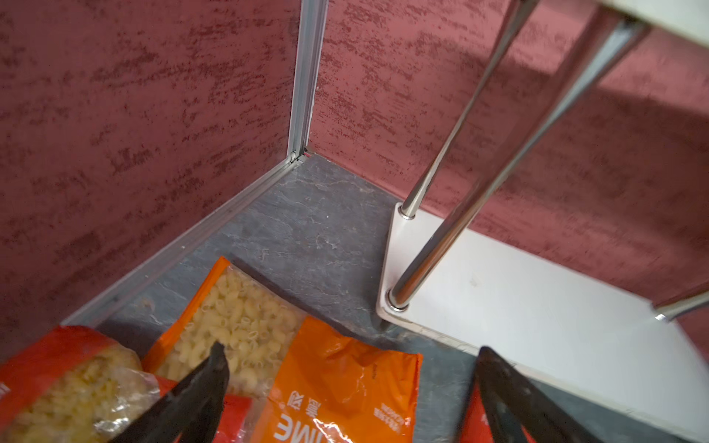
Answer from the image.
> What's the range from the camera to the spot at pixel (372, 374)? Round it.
Roughly 0.25 meters.
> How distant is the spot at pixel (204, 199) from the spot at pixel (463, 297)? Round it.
Roughly 0.42 meters.
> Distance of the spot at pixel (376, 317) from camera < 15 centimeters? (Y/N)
N.
